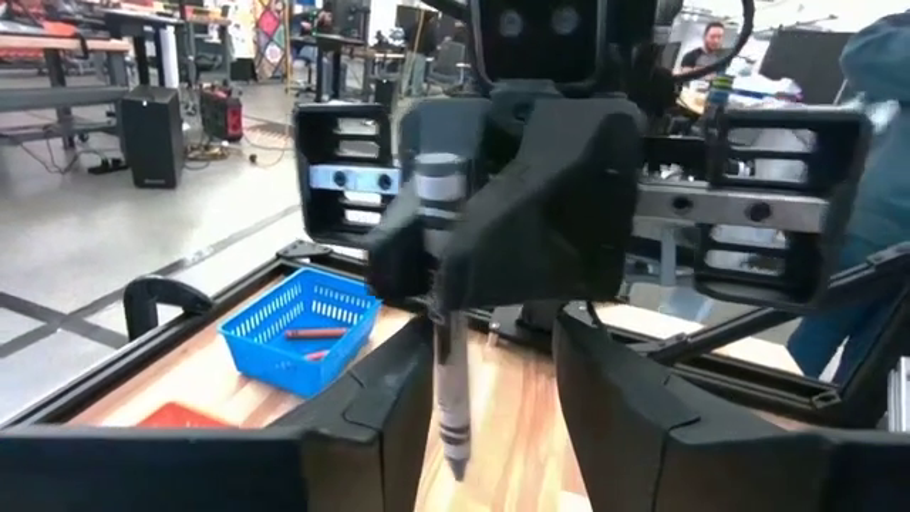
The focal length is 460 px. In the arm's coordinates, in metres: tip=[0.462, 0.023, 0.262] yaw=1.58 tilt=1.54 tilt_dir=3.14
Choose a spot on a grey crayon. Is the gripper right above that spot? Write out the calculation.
Grey crayon: at (441, 175)
Where the gripper would land: (500, 340)
Offset right in the image ≈ -0.019 m
Offset up in the image ≈ 0.008 m
Image right, in the arm's axes = (cos(yaw), sin(yaw)) = (cos(1.58), sin(1.58)) = (-0.009, 1.000)
Image up, in the arm's axes = (-sin(yaw), cos(yaw)) = (-1.000, -0.009)
Move = offset right * image right + offset up * image up = -0.019 * (-0.009, 1.000) + 0.008 * (-1.000, -0.009) = (-0.008, -0.019) m
New position = tip + move = (0.462, 0.023) + (-0.008, -0.019) = (0.454, 0.004) m
Distance to move = sqrt((-0.008)^2 + (-0.019)^2) = 0.021 m
Lined up (within 0.02 m)? 0.021 >= 0.02, so no
